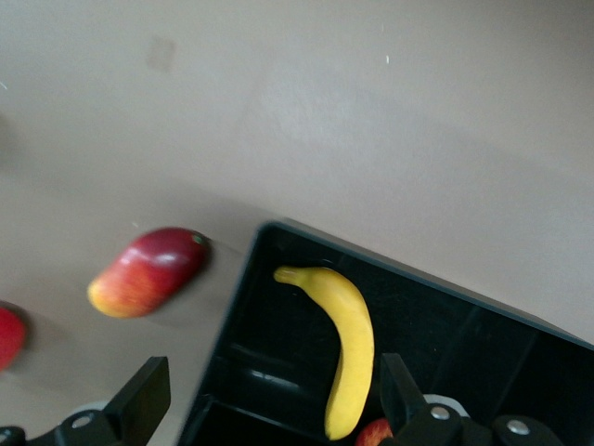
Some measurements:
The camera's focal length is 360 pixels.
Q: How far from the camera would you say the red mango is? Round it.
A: 13 inches
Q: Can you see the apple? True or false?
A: true
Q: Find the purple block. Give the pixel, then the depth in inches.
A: not found
